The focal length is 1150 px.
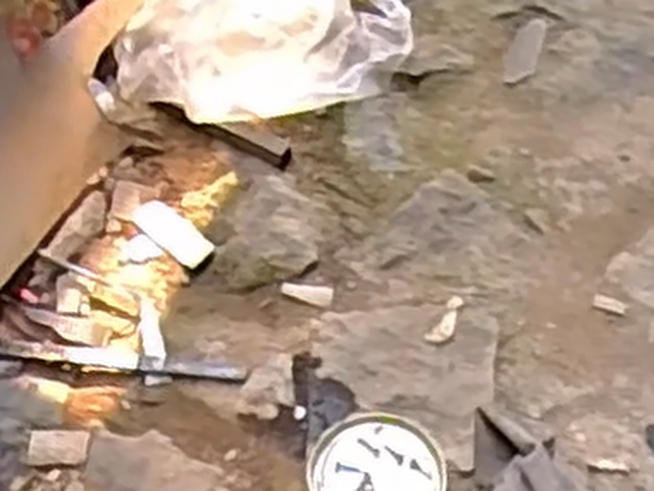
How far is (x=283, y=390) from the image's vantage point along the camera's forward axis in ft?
3.08

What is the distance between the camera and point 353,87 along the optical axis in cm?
110.4

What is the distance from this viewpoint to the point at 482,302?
983 mm

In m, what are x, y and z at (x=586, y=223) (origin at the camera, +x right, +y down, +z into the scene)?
(0.235, -0.020, 1.037)

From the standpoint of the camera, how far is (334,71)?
3.620ft

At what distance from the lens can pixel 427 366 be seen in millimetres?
933

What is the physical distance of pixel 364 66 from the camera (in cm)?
111.4

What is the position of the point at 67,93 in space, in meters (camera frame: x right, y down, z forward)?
(-0.224, -0.131, 1.015)

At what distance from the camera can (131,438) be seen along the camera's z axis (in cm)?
91.8

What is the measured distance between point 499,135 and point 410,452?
0.35 m

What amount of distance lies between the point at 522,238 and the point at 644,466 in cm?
23.3

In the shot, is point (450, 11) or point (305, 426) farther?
point (450, 11)

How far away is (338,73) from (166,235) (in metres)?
0.23

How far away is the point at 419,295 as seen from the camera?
979 mm

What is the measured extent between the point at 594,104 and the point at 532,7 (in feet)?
0.43

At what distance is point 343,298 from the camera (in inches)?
38.77

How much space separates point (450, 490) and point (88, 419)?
0.30 meters

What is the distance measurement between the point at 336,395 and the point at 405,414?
0.194 feet

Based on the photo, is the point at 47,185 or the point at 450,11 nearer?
the point at 47,185

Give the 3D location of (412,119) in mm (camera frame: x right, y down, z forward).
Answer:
(82, -119, 1100)
